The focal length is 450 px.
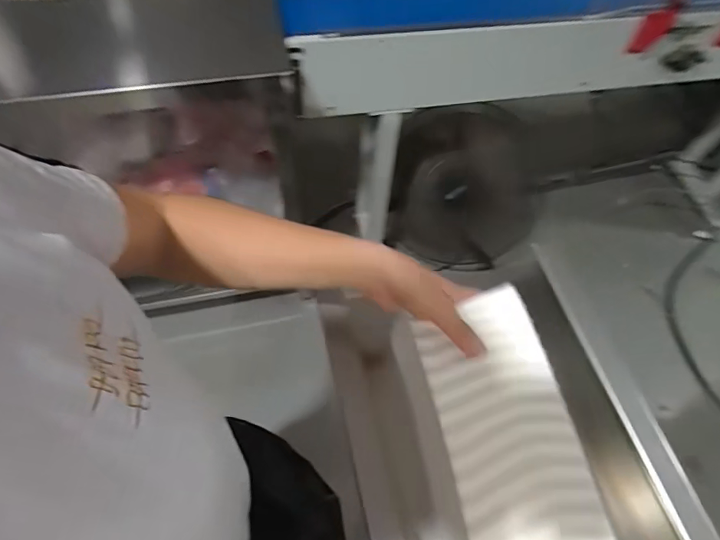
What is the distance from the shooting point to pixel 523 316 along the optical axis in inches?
17.29

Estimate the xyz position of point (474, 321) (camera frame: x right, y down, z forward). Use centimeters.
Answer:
(11.1, 5.0, 44.1)

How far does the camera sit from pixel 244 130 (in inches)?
46.76

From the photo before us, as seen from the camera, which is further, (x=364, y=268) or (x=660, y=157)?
(x=660, y=157)

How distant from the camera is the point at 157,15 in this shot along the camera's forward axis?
107.8 centimetres

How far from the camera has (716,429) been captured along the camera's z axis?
1.339 meters

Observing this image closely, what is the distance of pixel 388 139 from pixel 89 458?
1.251m

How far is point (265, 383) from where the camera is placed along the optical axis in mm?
1385

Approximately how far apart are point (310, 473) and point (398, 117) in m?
1.010

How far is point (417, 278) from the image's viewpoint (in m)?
0.408

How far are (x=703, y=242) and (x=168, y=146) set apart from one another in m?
1.943

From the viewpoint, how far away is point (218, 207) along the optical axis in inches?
16.43

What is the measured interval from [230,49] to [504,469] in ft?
3.480

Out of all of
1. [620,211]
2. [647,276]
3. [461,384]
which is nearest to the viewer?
[461,384]

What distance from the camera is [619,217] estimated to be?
6.082 feet

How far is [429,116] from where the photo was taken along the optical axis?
1369 mm

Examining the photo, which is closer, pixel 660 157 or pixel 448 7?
pixel 448 7

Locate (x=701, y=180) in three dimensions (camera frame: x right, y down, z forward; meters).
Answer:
(1.314, -0.344, 1.738)

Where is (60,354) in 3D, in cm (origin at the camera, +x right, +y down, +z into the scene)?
(-13.8, 3.9, 21.0)

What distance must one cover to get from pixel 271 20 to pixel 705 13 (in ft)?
3.036

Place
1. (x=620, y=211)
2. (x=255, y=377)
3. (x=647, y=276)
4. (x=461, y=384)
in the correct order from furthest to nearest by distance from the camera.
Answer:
(x=620, y=211) > (x=647, y=276) > (x=255, y=377) > (x=461, y=384)

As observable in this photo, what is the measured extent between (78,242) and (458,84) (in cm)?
94.7

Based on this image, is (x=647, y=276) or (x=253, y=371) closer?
(x=253, y=371)
